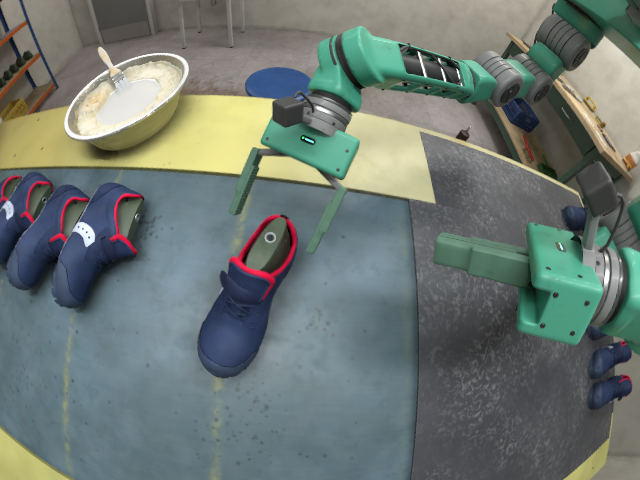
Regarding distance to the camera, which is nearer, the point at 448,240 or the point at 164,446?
the point at 448,240

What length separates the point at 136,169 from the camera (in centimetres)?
47.9

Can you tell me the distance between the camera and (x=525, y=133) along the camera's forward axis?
1794 millimetres

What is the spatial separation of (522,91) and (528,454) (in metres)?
0.85

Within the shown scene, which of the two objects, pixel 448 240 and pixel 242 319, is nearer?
pixel 448 240

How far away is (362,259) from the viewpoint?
18.90 inches

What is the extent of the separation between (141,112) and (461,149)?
0.83 meters

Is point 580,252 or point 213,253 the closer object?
point 580,252

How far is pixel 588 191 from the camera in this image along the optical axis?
100mm

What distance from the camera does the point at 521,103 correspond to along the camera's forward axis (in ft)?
6.14

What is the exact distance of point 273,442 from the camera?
1.077 feet

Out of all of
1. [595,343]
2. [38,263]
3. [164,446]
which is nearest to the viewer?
[164,446]

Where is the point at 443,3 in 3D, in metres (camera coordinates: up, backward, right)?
(2.409, -1.731, 1.258)

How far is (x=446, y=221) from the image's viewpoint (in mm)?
540

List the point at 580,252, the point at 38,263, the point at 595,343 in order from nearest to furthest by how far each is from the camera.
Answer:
the point at 580,252 → the point at 38,263 → the point at 595,343

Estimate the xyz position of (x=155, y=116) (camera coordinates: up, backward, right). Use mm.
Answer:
(266, -453, -354)

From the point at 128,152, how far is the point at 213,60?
1.97 meters

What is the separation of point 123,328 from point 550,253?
22.20 inches

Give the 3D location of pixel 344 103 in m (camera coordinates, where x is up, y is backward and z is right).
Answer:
(0.161, -0.285, 0.029)

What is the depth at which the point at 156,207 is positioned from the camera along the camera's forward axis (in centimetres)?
45.3

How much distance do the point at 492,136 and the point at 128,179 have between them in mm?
2715

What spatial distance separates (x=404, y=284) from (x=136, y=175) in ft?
1.97

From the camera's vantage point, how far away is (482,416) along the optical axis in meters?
0.38
